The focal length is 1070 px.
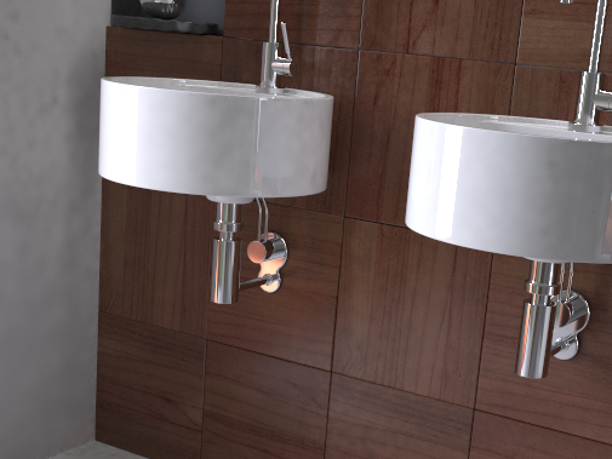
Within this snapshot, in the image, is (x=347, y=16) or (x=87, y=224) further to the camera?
(x=87, y=224)

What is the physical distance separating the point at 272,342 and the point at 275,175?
1.69 ft

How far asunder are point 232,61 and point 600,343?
3.02ft

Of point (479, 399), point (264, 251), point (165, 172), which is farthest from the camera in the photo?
point (264, 251)

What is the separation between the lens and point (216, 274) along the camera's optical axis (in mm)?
2048

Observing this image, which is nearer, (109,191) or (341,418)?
(341,418)

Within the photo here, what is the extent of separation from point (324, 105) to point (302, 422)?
27.2 inches

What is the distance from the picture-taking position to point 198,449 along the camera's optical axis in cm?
237

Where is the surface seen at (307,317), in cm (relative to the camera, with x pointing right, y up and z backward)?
(0, -18, -217)

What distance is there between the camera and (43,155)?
2.27 meters

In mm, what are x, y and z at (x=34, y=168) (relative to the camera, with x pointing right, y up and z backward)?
(-558, 123, -2257)

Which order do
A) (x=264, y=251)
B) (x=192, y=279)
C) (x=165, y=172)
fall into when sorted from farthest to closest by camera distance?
(x=192, y=279)
(x=264, y=251)
(x=165, y=172)

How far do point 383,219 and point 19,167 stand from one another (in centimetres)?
76

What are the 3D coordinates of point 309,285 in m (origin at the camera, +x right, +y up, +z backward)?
(0.01, -0.11, -2.16)

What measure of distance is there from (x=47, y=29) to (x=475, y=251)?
98cm

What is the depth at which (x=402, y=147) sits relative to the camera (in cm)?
201

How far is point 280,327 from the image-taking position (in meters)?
2.21

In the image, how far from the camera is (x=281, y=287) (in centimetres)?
219

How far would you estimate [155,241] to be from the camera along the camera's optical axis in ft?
7.76

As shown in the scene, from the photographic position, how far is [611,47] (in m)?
1.78

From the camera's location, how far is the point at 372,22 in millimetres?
2017

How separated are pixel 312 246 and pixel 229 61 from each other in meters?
0.41

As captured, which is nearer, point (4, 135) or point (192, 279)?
point (4, 135)
